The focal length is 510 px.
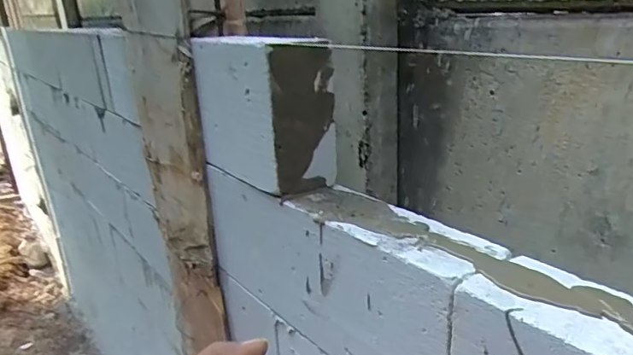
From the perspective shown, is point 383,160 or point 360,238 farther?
point 383,160

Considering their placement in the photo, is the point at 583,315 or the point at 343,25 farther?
the point at 343,25

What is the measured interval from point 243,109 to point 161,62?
0.277m

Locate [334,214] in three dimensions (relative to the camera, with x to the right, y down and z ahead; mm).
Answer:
(23, 47, 634)

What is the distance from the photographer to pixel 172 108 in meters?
0.946

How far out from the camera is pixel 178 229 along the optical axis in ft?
3.531

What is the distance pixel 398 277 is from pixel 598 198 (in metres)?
0.284

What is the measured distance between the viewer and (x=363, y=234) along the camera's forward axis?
0.571 metres

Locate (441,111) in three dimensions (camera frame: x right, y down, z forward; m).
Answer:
(0.193, -0.101, 0.793)

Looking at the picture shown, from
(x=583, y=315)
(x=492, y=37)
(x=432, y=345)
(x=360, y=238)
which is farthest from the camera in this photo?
(x=492, y=37)

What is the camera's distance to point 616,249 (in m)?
0.597

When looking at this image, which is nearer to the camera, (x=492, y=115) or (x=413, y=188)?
(x=492, y=115)

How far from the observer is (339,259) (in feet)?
2.009

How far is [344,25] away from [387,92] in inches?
4.84

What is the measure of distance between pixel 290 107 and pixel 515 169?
1.045 ft

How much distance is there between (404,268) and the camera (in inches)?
19.98

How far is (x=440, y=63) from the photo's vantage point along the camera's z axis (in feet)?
2.515

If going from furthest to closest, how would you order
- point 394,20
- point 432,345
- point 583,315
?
point 394,20, point 432,345, point 583,315

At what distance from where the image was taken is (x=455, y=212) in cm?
80.7

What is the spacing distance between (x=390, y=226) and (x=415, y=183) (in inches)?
11.88

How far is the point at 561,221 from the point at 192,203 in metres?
0.634

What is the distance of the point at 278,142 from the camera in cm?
66.9

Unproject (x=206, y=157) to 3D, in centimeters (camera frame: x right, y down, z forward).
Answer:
(-18.3, -3.1, 88.3)
